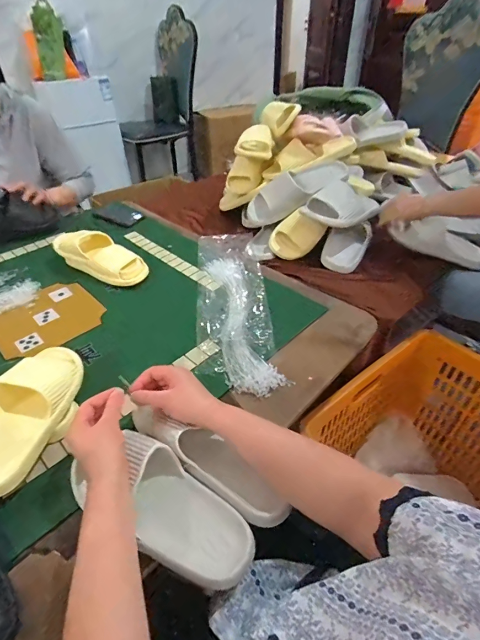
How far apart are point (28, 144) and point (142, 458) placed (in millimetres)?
1247

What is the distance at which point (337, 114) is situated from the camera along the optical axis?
6.778 feet

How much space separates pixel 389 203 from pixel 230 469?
1082 mm

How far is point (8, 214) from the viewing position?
3.424 feet

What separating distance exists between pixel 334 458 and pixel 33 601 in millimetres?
377

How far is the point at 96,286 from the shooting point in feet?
2.88

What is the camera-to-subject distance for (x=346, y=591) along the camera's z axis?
0.34 metres

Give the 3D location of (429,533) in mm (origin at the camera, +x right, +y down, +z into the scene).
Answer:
(168, 189, 314)

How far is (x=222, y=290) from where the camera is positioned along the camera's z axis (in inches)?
32.48

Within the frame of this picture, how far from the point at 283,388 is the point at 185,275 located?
16.79 inches

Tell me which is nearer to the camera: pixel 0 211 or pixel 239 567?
pixel 239 567

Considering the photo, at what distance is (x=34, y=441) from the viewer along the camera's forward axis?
49.5cm

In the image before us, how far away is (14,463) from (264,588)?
35.9 centimetres

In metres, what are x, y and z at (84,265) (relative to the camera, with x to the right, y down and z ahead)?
(-0.380, -0.133, 0.864)

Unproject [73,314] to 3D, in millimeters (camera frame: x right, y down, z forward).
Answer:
(-374, -12, 794)

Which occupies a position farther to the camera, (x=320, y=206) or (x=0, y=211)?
(x=0, y=211)

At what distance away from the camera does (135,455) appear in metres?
0.46

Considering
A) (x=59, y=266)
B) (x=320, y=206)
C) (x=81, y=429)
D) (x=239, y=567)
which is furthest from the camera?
(x=59, y=266)

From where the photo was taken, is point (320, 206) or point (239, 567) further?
point (320, 206)

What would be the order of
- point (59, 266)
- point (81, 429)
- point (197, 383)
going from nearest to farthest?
point (81, 429) → point (197, 383) → point (59, 266)

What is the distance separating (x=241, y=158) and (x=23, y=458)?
929 millimetres

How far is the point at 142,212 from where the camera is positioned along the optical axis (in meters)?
1.16

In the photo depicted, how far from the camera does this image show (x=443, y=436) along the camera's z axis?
1.03m
